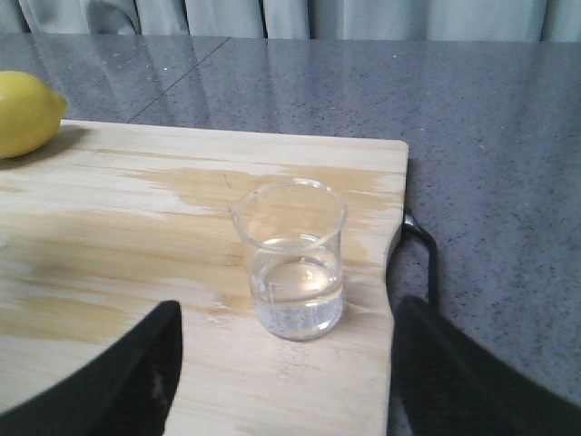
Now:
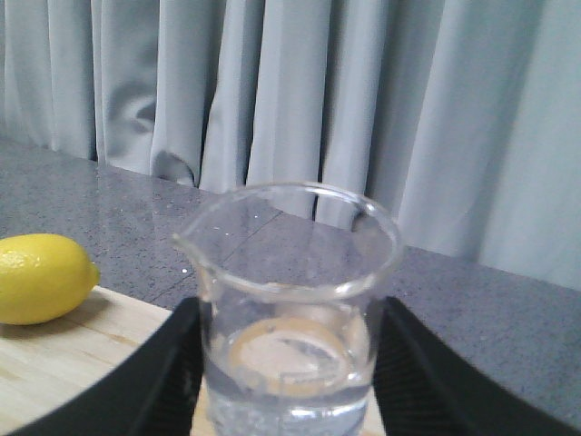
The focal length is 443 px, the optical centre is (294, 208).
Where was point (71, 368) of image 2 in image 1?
[67, 176]
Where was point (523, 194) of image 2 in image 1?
out of view
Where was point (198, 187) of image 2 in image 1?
[141, 33]
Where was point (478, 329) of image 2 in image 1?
[425, 88]
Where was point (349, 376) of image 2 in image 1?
moved
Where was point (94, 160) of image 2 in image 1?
[28, 31]
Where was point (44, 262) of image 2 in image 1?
[7, 91]
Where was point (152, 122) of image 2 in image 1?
out of view
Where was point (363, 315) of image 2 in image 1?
moved
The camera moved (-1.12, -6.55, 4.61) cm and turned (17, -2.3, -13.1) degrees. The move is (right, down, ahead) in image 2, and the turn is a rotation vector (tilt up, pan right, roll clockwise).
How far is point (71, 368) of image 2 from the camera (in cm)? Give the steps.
Same point in image 1: (67, 176)
Lens distortion: small
With the camera's turn undone = (67, 176) rotated by (-17, 2.3, 13.1) degrees = (86, 259)
Shift in y = 259 - 368 = -109 px
Pixels from centre = 259 - 208 = 51 px
Depth = (focal length × move down - pixels from centre × move ahead) / shift = (443 × (-6.55) - 51 × 4.61) / (-109) = (-2901.65 - 235.11) / (-109) = -3136.76 / (-109) = 28.8 cm
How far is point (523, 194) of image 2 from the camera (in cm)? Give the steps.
Same point in image 1: out of view, so can't triangulate
Depth ≈ 54.8 cm
